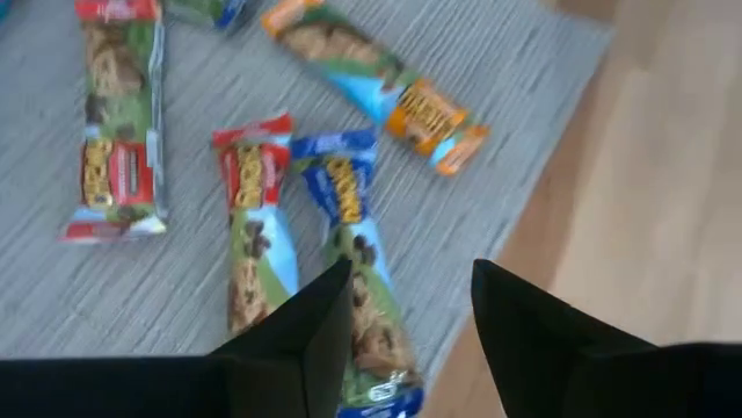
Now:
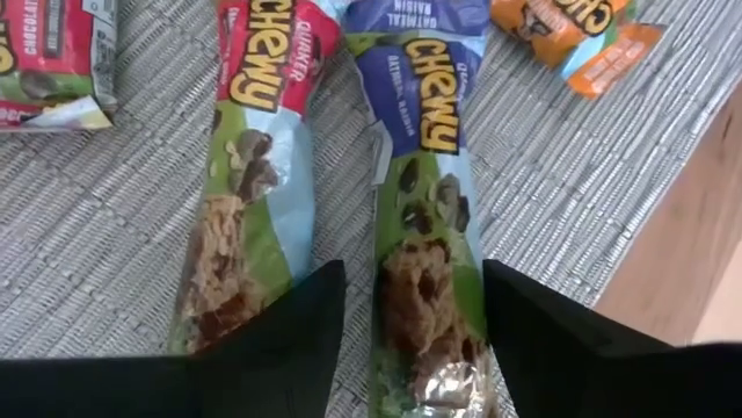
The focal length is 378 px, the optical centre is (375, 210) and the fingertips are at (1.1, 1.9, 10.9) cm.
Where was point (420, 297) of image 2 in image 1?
[354, 307]
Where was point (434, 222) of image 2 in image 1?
[354, 263]
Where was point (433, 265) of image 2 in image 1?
[357, 287]
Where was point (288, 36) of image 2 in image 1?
[261, 163]
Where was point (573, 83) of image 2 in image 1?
[440, 168]
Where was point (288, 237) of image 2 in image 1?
[283, 275]
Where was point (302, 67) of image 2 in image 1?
[271, 181]
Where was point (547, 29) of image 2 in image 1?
[418, 140]
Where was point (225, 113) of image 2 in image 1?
[235, 214]
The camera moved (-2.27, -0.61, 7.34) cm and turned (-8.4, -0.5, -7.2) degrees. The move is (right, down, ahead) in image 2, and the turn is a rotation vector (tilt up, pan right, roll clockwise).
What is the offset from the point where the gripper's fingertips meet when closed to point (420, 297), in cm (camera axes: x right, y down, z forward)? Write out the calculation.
Same point in image 1: (354, 307)
Lens distortion: small
With the camera's turn undone = (354, 307) rotated by (8.4, 0.5, 7.2) degrees = (350, 247)
Disparity in x = 350 - 420 = -70 px
Pixels from centre = 350 - 375 = -25 px
Depth = (focal length * move right - pixels from centre * move ahead) / disparity = (378 * (-2.27) - (-25) * 7.34) / (-70) = (-858.06 - (-183.5)) / (-70) = -674.56 / (-70) = 9.6 cm
Right of the camera = (x - centre x) * depth / focal length = (420 - 375) * 9.6 / 378 = 1.1 cm
Down from the camera = (y - centre y) * depth / focal length = (297 - 210) * 9.6 / 378 = 2.2 cm
From the fingertips = (right, down, depth) - fingertips = (1.1, 2.2, 9.6) - (1.1, 1.9, 10.9) = (0.0, 0.3, -1.3) cm
Between the fingers? yes
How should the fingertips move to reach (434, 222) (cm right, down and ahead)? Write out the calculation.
Same point in image 1: (354, 263)
Lens distortion: small
With the camera's turn undone = (354, 263) rotated by (8.4, 0.5, 7.2) degrees = (355, 205)
Disparity in x = 355 - 434 = -79 px
Pixels from centre = 355 - 375 = -20 px
Depth = (focal length * move right - pixels from centre * move ahead) / disparity = (378 * (-2.27) - (-20) * 7.34) / (-79) = (-858.06 - (-146.8)) / (-79) = -711.26 / (-79) = 9.0 cm
Right of the camera = (x - centre x) * depth / focal length = (434 - 375) * 9.0 / 378 = 1.4 cm
Down from the camera = (y - centre y) * depth / focal length = (222 - 210) * 9.0 / 378 = 0.3 cm
From the fingertips = (right, down, depth) - fingertips = (1.4, 0.3, 9.0) - (1.1, 1.9, 10.9) = (0.3, -1.6, -1.9) cm
Between the fingers? no
